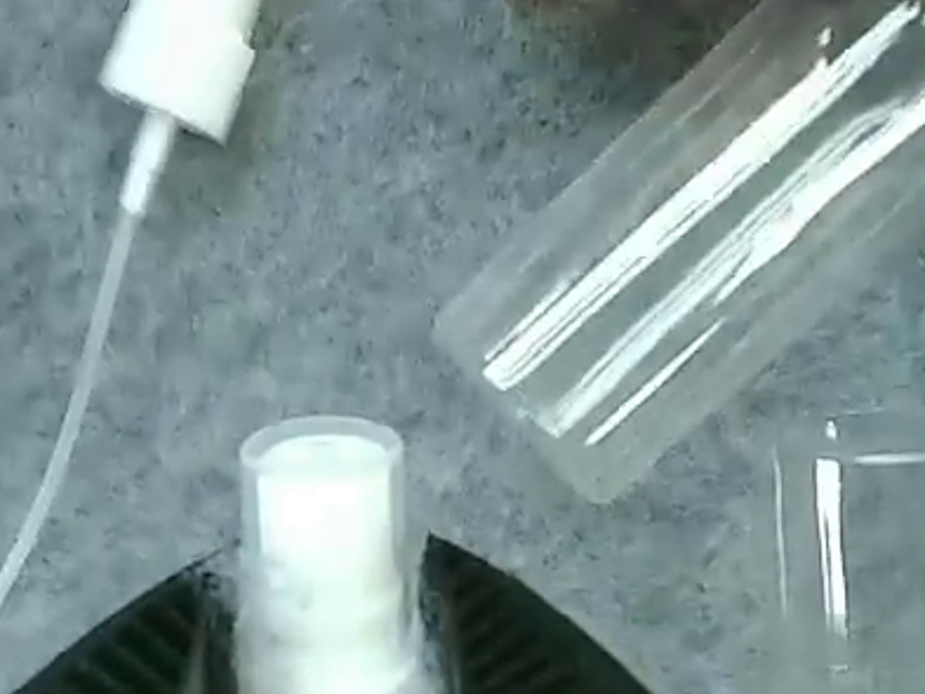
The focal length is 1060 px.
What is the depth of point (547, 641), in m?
0.113
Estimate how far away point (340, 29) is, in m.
0.191
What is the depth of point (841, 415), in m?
0.191
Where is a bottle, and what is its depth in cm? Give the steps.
Location: (766, 184)
Edge pixels: (706, 59), (883, 248)
Span in the image = sqrt((883 - 706)^2 + (248 - 59)^2) = 259 px
True span ≈ 4.5 cm
Distance = focal length * true span / span in the image = 1060 * 4.5 / 259 = 18.4 cm
